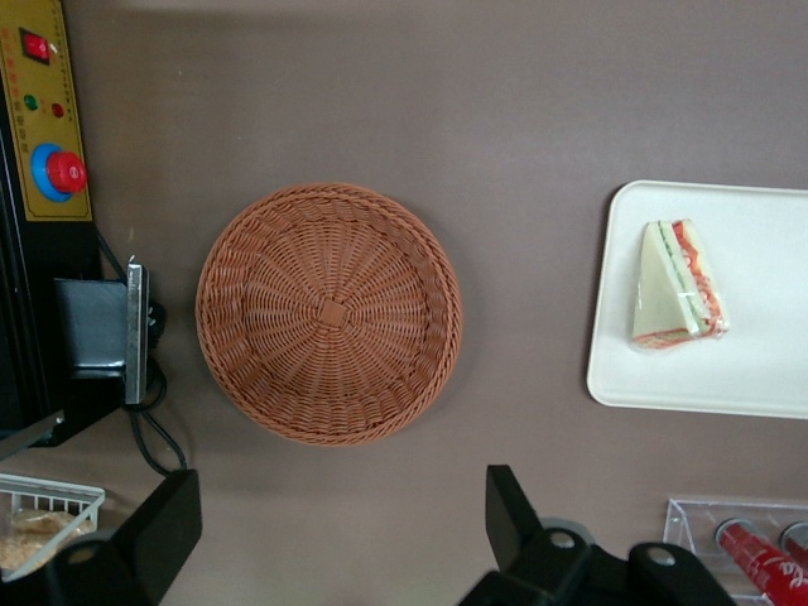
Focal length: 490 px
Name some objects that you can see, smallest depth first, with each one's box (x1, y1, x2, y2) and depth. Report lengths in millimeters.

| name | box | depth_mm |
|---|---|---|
| wrapped sandwich | [633, 220, 730, 348] | 497 |
| red soda can | [716, 519, 808, 606] | 537 |
| white rectangular tray | [587, 181, 808, 419] | 555 |
| round wicker basket | [196, 183, 462, 446] | 578 |
| clear plastic bin | [663, 499, 808, 606] | 625 |
| white plastic basket | [0, 473, 105, 581] | 641 |
| packaged bread | [0, 509, 93, 571] | 644 |

